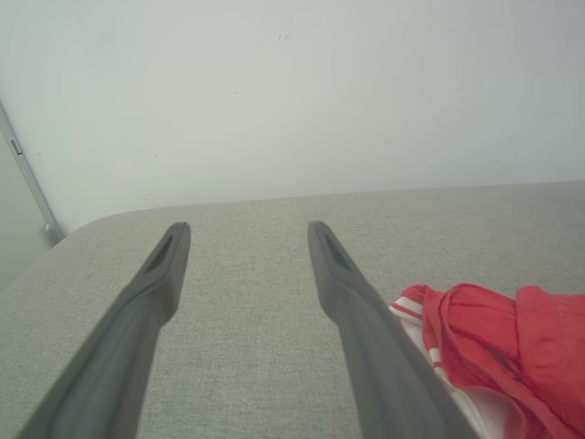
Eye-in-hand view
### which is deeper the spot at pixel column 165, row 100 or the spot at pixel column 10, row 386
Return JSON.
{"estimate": "spot at pixel column 165, row 100"}

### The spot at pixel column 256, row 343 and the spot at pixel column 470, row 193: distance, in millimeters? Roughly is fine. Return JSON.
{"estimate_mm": 399}

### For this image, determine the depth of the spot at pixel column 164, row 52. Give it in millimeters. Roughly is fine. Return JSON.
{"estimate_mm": 573}

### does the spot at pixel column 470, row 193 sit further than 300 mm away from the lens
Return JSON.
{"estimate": true}

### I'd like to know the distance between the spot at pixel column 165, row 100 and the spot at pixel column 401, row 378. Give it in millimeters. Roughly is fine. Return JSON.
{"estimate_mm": 697}

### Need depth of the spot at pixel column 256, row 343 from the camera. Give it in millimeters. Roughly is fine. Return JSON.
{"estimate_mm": 253}

